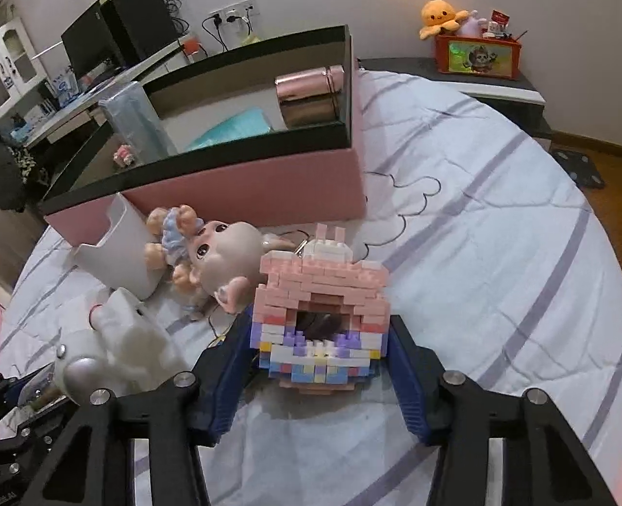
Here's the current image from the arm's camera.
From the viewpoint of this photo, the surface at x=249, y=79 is 0.312 m away.
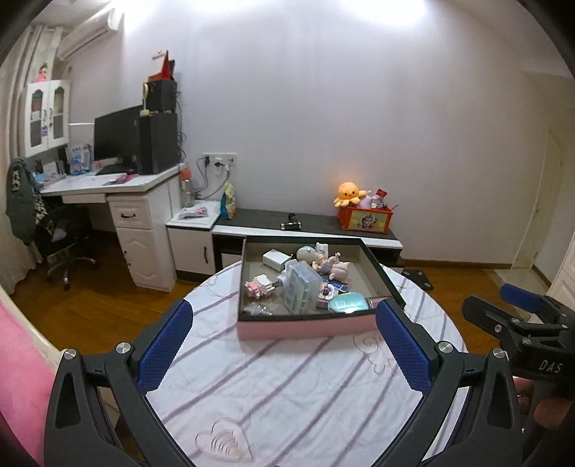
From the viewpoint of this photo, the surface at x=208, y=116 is 1.275 m away.
